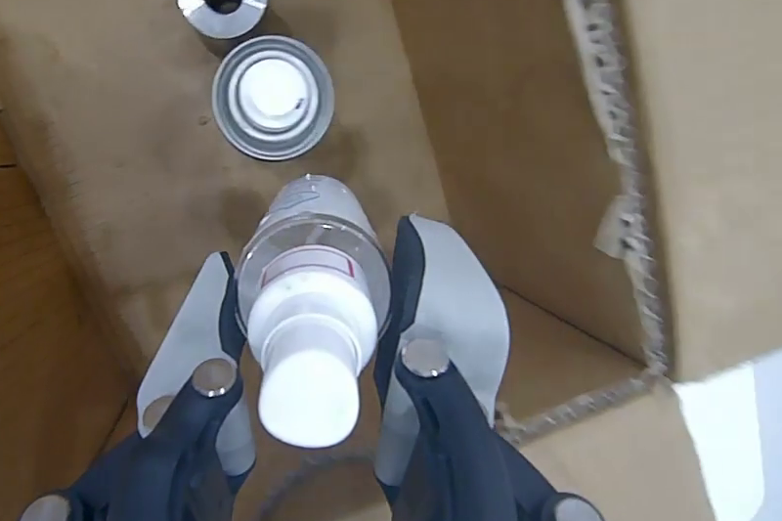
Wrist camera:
<question>Tearing strips off a print of this image starting at its bottom, which of the white cap near (310, 391) or the bottle near (319, 309) is torn away first?</question>
<answer>the white cap</answer>
<question>If y increases upward from the bottom of the image, is the y of the white cap near (310, 391) minus the y of the bottle near (319, 309) negative or positive?</question>
<answer>negative</answer>
